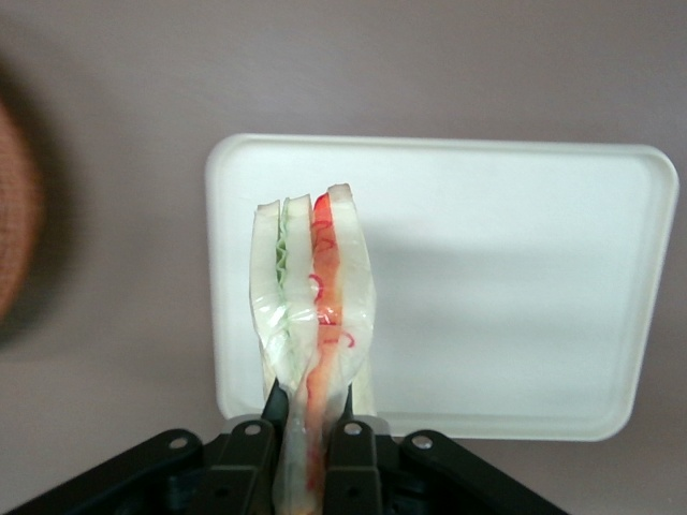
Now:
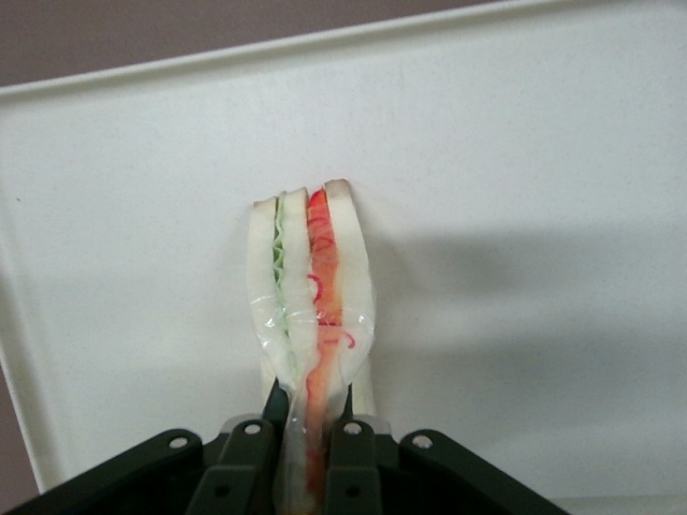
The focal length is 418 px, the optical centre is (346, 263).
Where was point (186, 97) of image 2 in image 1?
[372, 157]
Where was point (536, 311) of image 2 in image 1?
[546, 310]
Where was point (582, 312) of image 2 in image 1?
[570, 314]
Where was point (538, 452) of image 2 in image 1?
[532, 391]
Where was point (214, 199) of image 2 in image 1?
[375, 219]
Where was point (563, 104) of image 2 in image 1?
[581, 201]
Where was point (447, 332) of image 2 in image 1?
[495, 316]
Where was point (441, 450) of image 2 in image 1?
on the gripper
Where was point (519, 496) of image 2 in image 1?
on the gripper
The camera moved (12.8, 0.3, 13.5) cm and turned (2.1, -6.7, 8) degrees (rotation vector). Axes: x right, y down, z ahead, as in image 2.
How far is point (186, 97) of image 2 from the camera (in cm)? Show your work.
In image 1: (372, 157)
Lens distortion: small
Corrected for the turn = (372, 157) rotated by (-2.1, 6.7, -8) degrees = (407, 166)
Shift in x = 407 − 186 = 221 px
Pixels from centre = 407 − 346 = 61 px
Depth = (focal length × move right − pixels from centre × move ahead) / shift = (418 × 12.8 − 61 × 13.5) / 221 = (5350.4 − 823.5) / 221 = 4526.9 / 221 = 20.5 cm
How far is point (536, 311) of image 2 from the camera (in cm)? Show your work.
In image 1: (546, 310)
Lens distortion: small
Corrected for the turn = (546, 310) rotated by (-2.1, 6.7, -8) degrees = (617, 295)
Shift in x = 617 − 536 = 81 px
Pixels from centre = 617 − 346 = 271 px
Depth = (focal length × move right − pixels from centre × move ahead) / shift = (418 × 12.8 − 271 × 13.5) / 81 = (5350.4 − 3658.5) / 81 = 1691.9 / 81 = 20.9 cm
